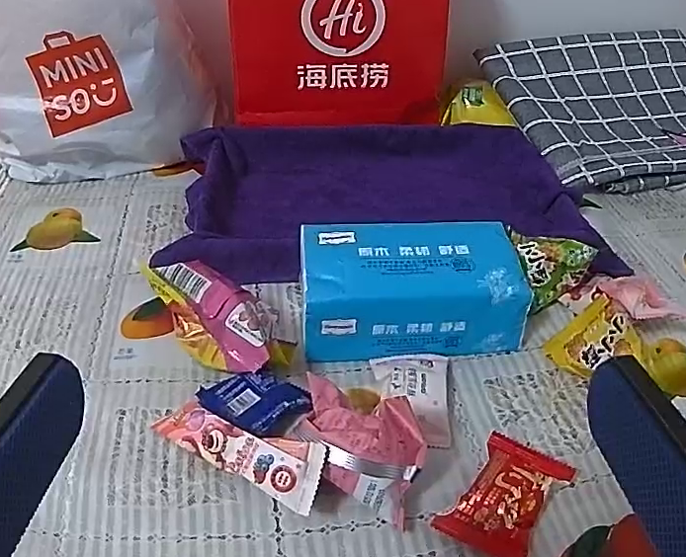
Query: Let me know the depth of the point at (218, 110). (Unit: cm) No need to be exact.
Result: 65 centimetres
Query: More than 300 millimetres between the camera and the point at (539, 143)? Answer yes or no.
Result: yes
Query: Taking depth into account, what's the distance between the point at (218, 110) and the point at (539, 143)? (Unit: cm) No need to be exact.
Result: 35 centimetres
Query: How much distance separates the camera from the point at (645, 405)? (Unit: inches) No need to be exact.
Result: 4 inches
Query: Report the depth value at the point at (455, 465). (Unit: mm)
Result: 350 millimetres
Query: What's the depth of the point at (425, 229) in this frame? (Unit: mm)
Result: 440 millimetres
